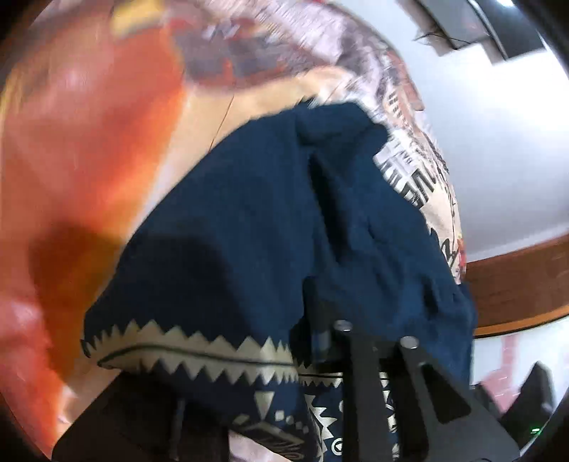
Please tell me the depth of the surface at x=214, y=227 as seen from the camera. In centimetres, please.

7.6 centimetres or so.

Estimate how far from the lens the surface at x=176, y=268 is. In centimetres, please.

That's 6.5 centimetres.

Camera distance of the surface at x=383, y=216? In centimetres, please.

14.6 centimetres or so.

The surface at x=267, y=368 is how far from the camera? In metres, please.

0.058 metres from the camera.

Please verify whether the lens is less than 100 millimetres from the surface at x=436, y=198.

no

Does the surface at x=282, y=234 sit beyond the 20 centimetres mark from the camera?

no

